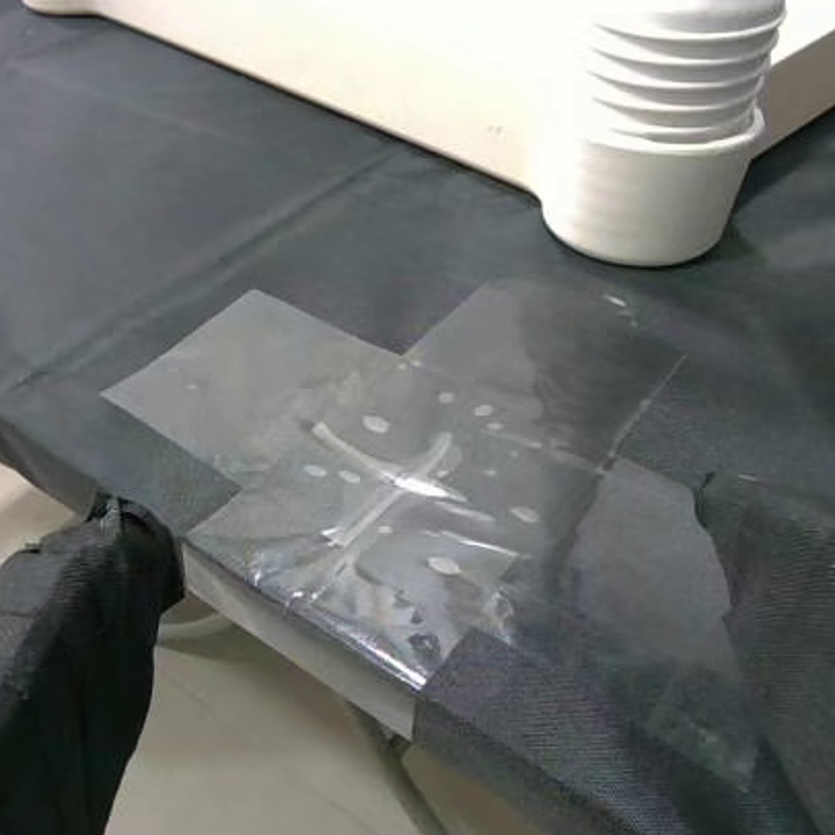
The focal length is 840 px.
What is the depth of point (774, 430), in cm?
21.0
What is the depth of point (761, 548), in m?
0.09
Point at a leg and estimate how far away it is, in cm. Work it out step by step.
Pixel: (667, 138)
Edges: (554, 79), (760, 114)
Span in pixels = sqrt((760 - 554)^2 + (114 - 79)^2) = 209 px
Physical span: about 5.9 cm
Distance from the camera = focal length * physical span / span in pixels = 840 * 5.9 / 209 = 23.7 cm
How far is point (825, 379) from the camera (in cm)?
22.2
